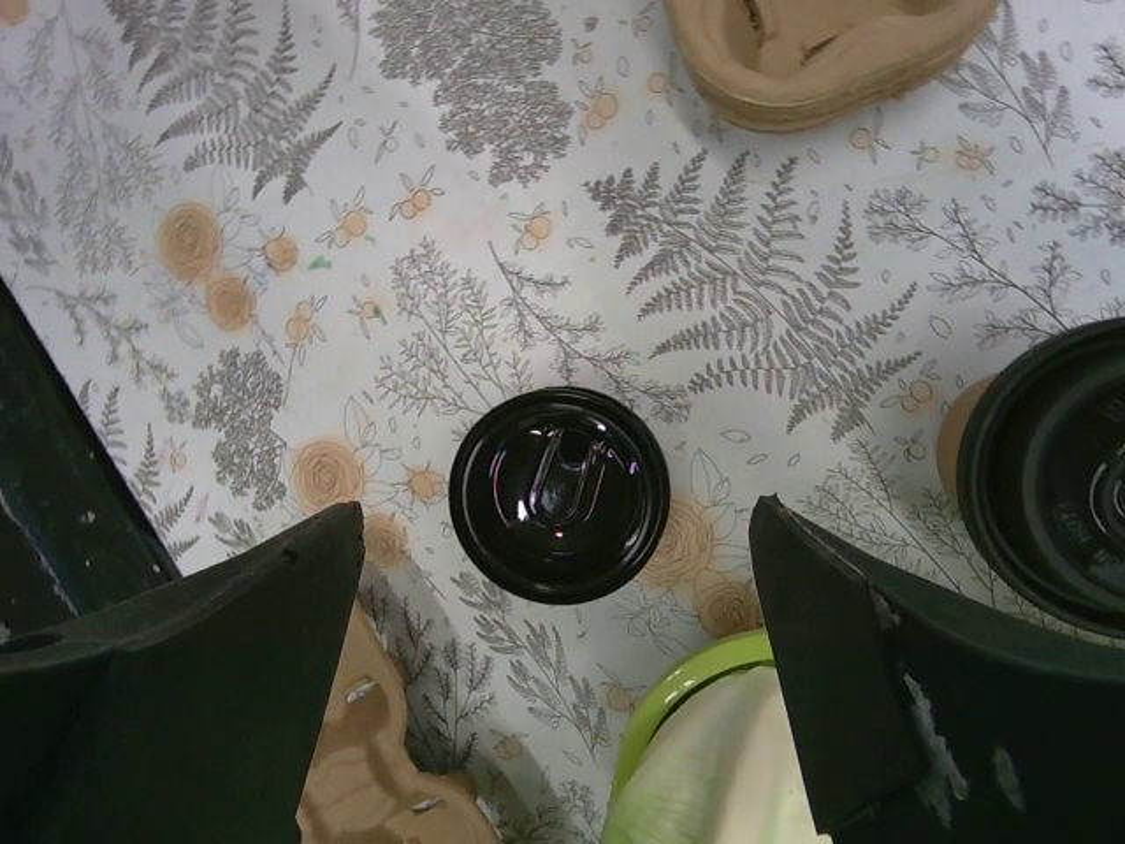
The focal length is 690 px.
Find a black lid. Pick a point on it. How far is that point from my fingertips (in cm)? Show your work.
Where the fingertips would meet: pixel (556, 518), depth ≈ 14.9 cm
Black lid: pixel (559, 491), depth ≈ 29.8 cm
Forward = object depth − fingertip depth = 29.8 − 14.9 = 14.9 cm
Right of the fingertips ≈ 0.0 cm
Down from the fingertips ≈ 0.7 cm
Total distance = √(forward² + right² + down²) = √(14.9² + 0.0² + 0.7²) = 14.9 cm
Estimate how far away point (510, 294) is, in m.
0.32
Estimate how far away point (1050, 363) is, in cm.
18.6
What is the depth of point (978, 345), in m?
0.28
